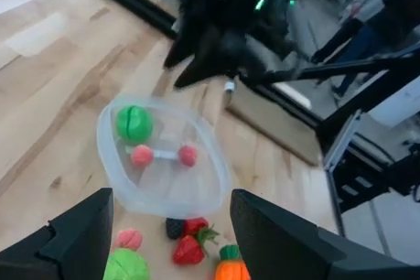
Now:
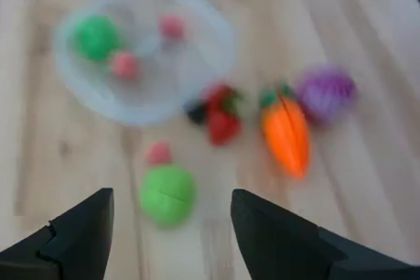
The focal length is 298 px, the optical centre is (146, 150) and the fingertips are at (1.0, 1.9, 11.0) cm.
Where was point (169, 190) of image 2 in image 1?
[130, 272]
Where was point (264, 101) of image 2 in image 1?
[226, 252]
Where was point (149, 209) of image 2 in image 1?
out of view
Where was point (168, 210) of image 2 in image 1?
out of view
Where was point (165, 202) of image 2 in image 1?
out of view
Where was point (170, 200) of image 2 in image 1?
out of view
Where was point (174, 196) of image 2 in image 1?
[132, 279]
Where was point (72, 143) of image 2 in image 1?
[66, 183]
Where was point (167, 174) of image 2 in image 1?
[136, 259]
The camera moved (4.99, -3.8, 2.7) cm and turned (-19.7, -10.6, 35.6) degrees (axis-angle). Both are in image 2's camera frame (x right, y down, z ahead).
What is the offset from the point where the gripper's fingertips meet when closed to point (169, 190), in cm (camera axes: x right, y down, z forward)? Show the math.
Same point in image 1: (130, 272)
Lens distortion: small
Without the rotation = (130, 272) rotated by (19.7, 10.6, -35.6) degrees = (222, 142)
Shift in x = 222 - 169 = 53 px
Pixels from centre = 222 - 146 = 76 px
Depth = (focal length * move right - pixels from centre * move ahead) / shift = (298 * 4.99 - 76 * 2.7) / 53 = (1487.02 - 205.2) / 53 = 1281.82 / 53 = 24.2 cm
Right of the camera = (x - centre x) * depth / focal length = (169 - 146) * 24.2 / 298 = 1.9 cm
Down from the camera = (y - centre y) * depth / focal length = (190 - 150) * 24.2 / 298 = 3.2 cm
Offset = (right, down, depth) - fingertips = (1.9, 3.2, 24.2) - (1.0, 1.9, 11.0) = (0.9, 1.3, 13.2) cm
Between the fingers? no
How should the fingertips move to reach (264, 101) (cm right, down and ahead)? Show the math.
Same point in image 1: (226, 252)
Lens distortion: small
Without the rotation = (226, 252) rotated by (19.7, 10.6, -35.6) degrees = (300, 70)
Shift in x = 300 - 264 = 36 px
Pixels from centre = 300 - 146 = 154 px
Depth = (focal length * move right - pixels from centre * move ahead) / shift = (298 * 4.99 - 154 * 2.7) / 36 = (1487.02 - 415.8) / 36 = 1071.22 / 36 = 29.8 cm
Right of the camera: about 11.9 cm
Down from the camera: about -5.0 cm
Offset = (right, down, depth) - fingertips = (11.9, -5.0, 29.8) - (1.0, 1.9, 11.0) = (10.9, -6.9, 18.8) cm
Between the fingers? no
